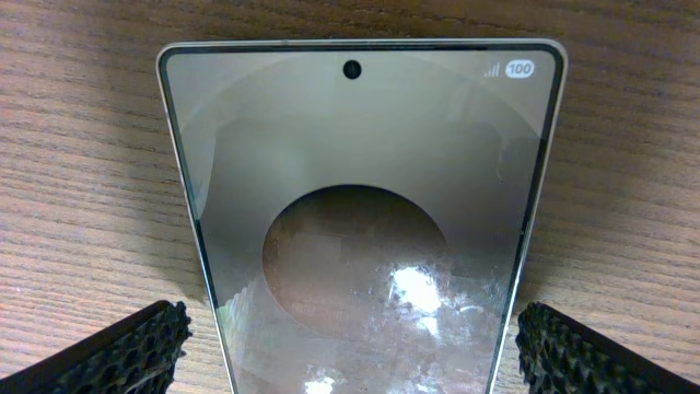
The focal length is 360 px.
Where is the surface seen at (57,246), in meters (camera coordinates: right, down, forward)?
(-0.085, 0.014, 0.101)

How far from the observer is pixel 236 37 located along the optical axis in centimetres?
7.4

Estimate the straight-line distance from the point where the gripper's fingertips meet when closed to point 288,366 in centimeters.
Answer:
2.4

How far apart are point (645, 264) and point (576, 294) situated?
0.060 ft

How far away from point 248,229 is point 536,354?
0.256 feet

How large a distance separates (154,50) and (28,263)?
7.8 cm

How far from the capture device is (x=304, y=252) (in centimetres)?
8.5

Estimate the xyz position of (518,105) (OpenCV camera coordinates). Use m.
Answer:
(0.032, -0.018, 0.068)

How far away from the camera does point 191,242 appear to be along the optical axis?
3.83 inches

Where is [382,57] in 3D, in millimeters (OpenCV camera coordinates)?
(5, -26, 65)

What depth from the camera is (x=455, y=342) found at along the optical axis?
0.094m

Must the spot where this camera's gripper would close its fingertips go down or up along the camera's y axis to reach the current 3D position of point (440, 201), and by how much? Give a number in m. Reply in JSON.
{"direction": "up", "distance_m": 0.033}

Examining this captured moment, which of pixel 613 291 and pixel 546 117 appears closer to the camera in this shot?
pixel 546 117

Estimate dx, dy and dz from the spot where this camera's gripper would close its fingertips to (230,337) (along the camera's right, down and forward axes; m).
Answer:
(-0.034, 0.006, 0.004)

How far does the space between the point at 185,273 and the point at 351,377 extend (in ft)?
0.186

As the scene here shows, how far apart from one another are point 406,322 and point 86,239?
9.1 centimetres

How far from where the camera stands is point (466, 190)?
0.076 m

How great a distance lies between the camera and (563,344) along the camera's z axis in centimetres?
7.8

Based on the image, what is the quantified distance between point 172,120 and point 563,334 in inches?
3.80

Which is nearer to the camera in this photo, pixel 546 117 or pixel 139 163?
pixel 546 117

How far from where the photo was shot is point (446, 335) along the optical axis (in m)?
0.094

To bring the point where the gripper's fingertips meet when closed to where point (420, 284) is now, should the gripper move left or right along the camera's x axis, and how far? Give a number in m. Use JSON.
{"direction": "right", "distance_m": 0.017}

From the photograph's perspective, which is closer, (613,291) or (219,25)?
(219,25)

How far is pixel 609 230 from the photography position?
88mm

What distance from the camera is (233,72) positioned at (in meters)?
0.069
